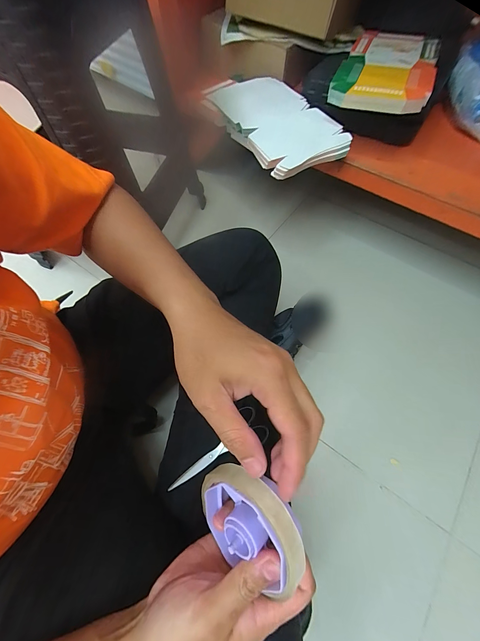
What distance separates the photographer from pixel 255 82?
639 mm

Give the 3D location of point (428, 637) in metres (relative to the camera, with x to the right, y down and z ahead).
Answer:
(0.304, 0.511, 0.423)

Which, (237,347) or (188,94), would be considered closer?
(237,347)

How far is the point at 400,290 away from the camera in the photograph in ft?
2.147

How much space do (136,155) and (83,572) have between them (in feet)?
2.725

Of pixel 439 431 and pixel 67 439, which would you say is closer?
pixel 67 439

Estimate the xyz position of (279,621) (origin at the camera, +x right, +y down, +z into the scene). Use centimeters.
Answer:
(2.6, 19.8, 17.3)

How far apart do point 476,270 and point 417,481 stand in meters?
0.539

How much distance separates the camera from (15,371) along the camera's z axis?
0.753 ft

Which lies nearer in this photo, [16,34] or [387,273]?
[16,34]

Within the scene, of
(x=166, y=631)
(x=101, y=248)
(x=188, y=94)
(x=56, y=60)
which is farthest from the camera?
(x=188, y=94)

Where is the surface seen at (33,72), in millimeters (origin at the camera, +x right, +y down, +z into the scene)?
(-247, -296, 314)

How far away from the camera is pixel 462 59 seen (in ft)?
2.170

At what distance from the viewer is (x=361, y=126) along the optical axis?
1.860 ft

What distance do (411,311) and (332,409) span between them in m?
0.315

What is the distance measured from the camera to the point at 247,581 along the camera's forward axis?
0.568ft

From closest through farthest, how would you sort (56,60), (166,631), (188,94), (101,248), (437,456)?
(166,631) < (101,248) < (56,60) < (437,456) < (188,94)

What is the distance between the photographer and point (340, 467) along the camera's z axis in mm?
484

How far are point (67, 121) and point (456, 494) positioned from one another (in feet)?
2.833

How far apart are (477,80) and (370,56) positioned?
25.9 centimetres

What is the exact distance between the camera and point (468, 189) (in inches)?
24.12

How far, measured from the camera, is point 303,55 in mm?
634

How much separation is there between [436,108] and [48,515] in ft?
3.629
